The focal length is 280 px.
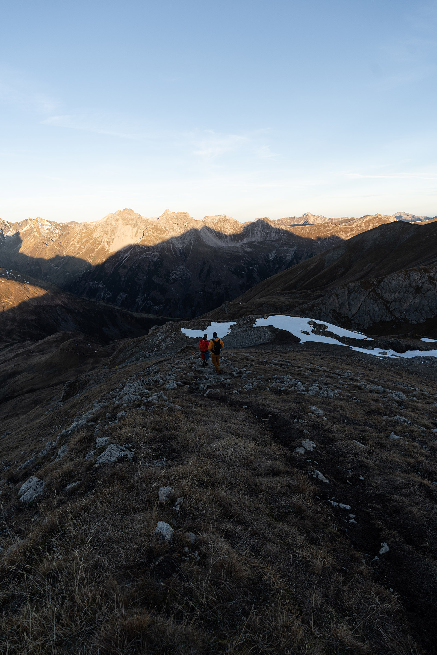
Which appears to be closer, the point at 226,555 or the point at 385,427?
the point at 226,555

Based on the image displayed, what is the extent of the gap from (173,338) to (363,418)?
126ft

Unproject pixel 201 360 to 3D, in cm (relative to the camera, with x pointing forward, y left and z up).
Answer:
(2441, 151, -294)

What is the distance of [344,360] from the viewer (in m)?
31.0

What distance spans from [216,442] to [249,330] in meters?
38.4

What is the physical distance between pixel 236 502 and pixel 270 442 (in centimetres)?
395

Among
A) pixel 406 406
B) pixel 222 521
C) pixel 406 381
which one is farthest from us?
pixel 406 381

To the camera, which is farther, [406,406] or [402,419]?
[406,406]

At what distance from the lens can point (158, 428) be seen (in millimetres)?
8844

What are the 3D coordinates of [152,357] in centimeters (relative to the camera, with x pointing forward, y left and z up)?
(4597, 1100, -494)

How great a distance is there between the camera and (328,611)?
3664 mm

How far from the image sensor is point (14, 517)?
20.4 ft

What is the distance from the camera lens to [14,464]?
12.7 metres

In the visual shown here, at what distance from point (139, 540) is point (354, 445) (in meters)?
7.58

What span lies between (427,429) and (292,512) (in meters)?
8.96

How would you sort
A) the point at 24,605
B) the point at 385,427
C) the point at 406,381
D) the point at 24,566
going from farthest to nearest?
the point at 406,381, the point at 385,427, the point at 24,566, the point at 24,605

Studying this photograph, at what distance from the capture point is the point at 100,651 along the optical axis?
2.79 m

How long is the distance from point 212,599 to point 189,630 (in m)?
0.55

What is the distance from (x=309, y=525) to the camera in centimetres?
544

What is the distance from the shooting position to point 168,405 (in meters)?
11.1

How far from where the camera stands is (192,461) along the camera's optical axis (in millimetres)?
6625

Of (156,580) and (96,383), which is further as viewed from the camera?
(96,383)

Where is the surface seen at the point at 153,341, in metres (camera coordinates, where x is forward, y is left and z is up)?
(52.03, 12.20, -2.55)
